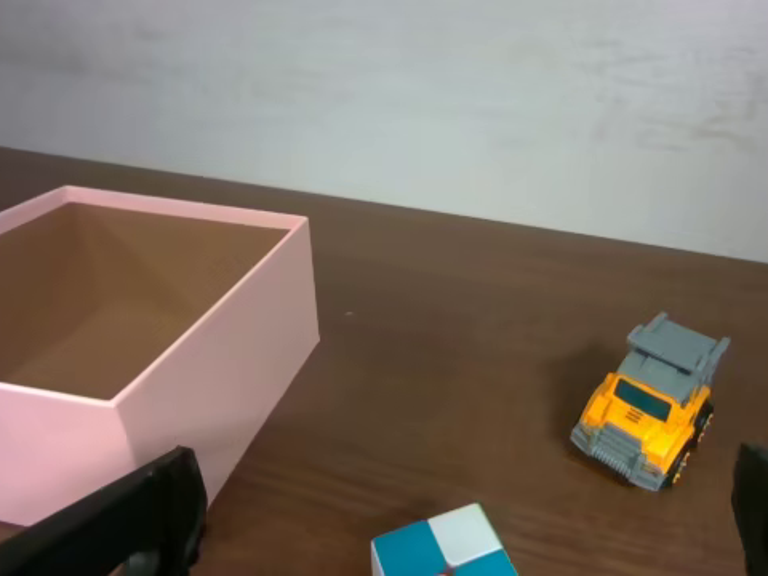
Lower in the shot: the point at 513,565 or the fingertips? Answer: The point at 513,565.
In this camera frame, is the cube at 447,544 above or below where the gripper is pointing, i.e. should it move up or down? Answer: Down.
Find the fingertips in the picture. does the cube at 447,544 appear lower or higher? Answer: Lower.
